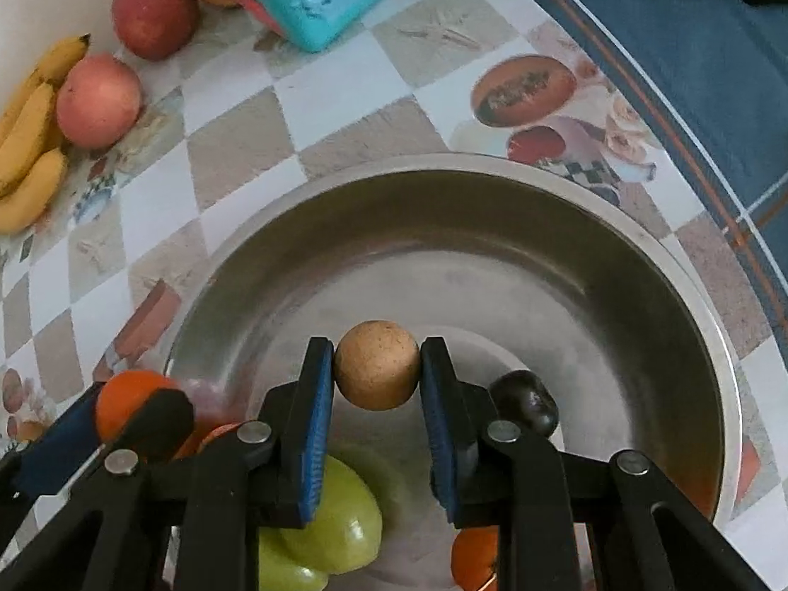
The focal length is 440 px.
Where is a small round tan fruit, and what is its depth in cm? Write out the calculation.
Location: (375, 357)
Edge pixels: (377, 320), (377, 410)
Size in pixels = 410 - 320 = 90 px
Physical size ≈ 2.4 cm
Distance = focal length · physical size / size in pixels = 440 · 2.4 / 90 = 11.7 cm
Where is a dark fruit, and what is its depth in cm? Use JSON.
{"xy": [520, 396], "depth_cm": 12.8}
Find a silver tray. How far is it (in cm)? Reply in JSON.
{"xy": [501, 258], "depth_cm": 16.1}
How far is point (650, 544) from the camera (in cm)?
4.5
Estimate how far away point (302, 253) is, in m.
0.180
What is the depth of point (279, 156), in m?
0.219
